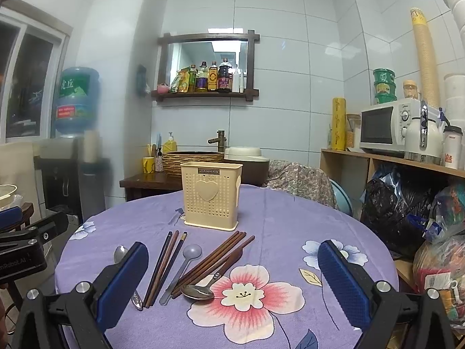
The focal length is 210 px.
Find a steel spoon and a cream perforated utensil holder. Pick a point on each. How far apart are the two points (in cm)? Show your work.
Steel spoon: at (137, 299), depth ≈ 23.6 cm
Cream perforated utensil holder: at (211, 186), depth ≈ 48.0 cm
Offset in the image plane ≈ 17.6 cm
Depth offset = 48.0 - 23.6 = 24.4 cm
Distance = sqrt(offset in the image plane^2 + depth offset^2) = sqrt(17.6^2 + 24.4^2) = 30.1 cm
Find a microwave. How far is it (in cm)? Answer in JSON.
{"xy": [384, 123], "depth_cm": 80.6}
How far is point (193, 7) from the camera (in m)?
1.260
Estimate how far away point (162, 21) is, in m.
1.284
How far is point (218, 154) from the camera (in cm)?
114.2
